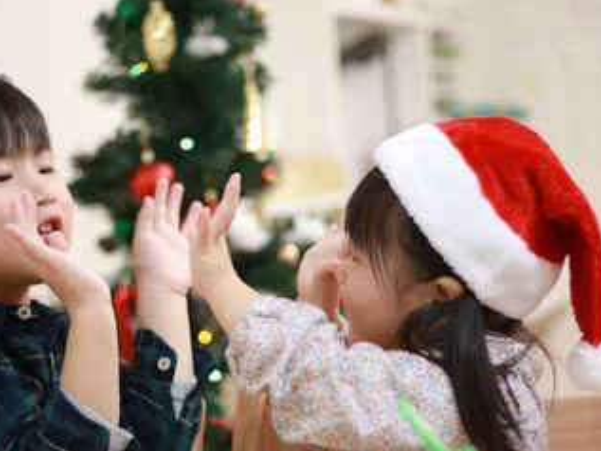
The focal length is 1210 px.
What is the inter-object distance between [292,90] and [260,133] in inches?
57.5

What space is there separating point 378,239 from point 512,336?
0.16 meters

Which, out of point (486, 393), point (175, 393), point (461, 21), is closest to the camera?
point (486, 393)

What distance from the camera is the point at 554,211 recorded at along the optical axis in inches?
43.5

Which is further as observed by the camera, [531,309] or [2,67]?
[2,67]

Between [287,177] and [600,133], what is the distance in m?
1.47

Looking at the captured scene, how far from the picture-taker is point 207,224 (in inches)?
45.4

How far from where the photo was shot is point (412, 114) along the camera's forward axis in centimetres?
427

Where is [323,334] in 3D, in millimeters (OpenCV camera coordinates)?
(20, 96, 1064)

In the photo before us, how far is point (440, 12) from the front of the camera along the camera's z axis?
4566 millimetres

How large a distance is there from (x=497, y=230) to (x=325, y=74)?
8.13ft

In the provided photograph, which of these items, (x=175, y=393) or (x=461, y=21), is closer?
(x=175, y=393)

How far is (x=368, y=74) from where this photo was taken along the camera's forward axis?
432 centimetres

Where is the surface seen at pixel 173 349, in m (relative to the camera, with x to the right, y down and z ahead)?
(-0.13, 0.13, 1.24)

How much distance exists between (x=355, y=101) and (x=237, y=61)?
2229mm

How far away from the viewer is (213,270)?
1.14 meters

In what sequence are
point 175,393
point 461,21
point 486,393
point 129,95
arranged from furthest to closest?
point 461,21 → point 129,95 → point 175,393 → point 486,393

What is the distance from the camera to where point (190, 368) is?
1251 mm

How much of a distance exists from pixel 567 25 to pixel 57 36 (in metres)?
2.50

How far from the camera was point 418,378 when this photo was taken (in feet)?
3.40

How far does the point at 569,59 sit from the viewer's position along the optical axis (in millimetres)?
4489

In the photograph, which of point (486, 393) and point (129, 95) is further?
point (129, 95)

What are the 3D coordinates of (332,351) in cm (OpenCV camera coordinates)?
(3, 11, 105)
